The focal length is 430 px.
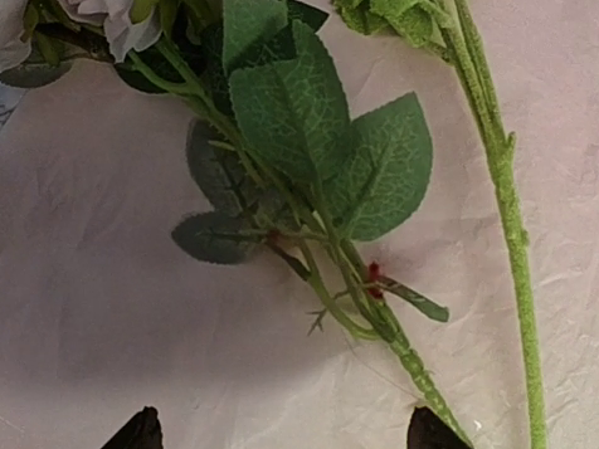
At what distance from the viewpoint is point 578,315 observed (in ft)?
0.542

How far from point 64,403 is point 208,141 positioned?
0.115 metres

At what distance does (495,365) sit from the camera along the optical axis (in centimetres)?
15.8

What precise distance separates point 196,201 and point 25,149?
76mm

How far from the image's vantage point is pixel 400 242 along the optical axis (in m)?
0.159

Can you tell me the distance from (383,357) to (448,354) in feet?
0.091

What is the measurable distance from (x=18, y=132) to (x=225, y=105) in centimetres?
9.1

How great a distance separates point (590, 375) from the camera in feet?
0.535

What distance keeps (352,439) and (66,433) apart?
4.35 inches

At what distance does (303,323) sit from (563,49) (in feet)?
0.635

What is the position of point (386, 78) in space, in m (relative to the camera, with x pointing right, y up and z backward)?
(0.037, 0.061, -0.168)

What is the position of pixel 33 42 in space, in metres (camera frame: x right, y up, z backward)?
(-0.104, 0.071, -0.133)

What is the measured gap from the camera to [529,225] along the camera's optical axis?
0.546ft

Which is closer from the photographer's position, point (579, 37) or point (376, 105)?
point (376, 105)

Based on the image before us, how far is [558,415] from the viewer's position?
159 millimetres

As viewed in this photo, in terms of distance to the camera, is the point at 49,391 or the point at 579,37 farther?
the point at 579,37

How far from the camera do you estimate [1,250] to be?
13.8cm

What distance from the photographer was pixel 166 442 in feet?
0.454

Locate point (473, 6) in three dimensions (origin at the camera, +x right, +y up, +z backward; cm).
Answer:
(8.8, 10.7, -18.0)

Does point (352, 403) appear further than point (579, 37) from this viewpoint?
No

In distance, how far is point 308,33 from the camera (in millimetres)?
104
